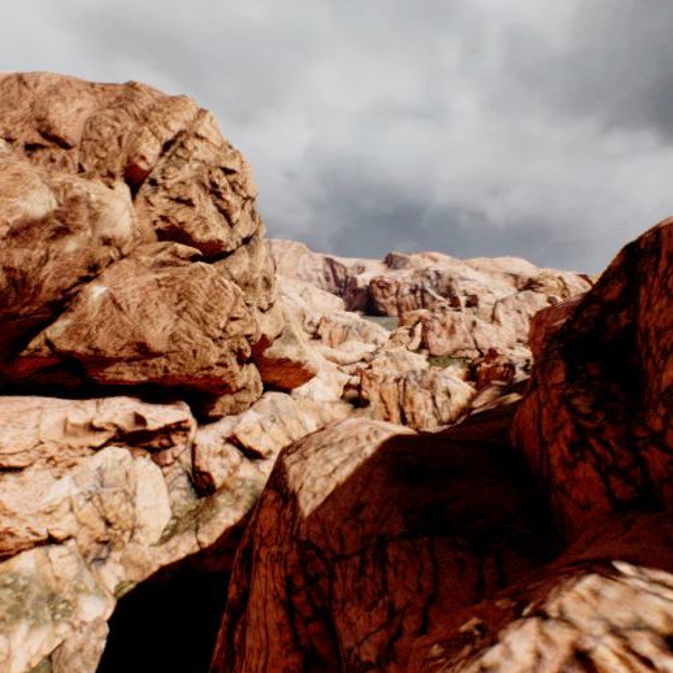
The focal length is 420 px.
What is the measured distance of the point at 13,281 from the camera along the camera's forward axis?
20014 millimetres

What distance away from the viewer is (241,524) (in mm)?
29580

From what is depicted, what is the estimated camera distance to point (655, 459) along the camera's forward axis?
293 inches

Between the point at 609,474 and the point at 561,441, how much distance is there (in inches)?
67.0

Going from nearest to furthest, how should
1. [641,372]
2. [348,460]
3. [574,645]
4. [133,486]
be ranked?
[574,645]
[641,372]
[348,460]
[133,486]

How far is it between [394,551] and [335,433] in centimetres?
670

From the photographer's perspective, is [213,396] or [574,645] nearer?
[574,645]

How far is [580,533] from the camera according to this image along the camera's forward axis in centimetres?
925

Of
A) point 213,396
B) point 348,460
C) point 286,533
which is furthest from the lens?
point 213,396

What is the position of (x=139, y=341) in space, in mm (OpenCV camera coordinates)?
(-12695, 221, 26850)

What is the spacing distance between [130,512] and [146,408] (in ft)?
21.6

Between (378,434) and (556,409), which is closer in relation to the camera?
(556,409)

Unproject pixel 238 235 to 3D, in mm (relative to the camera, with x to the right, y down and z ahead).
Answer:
(-8361, -8658, 34902)

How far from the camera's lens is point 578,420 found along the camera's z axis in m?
9.70

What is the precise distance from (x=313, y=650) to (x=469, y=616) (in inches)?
293

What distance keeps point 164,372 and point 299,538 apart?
64.0 ft

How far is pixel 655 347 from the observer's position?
8460 mm

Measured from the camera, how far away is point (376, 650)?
9551 millimetres

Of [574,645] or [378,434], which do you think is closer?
[574,645]

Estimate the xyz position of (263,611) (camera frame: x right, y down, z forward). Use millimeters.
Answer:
(-2302, 8557, 13639)

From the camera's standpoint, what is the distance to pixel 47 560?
939 inches

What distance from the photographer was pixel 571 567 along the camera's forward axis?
21.9ft

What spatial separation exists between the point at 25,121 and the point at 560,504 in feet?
121
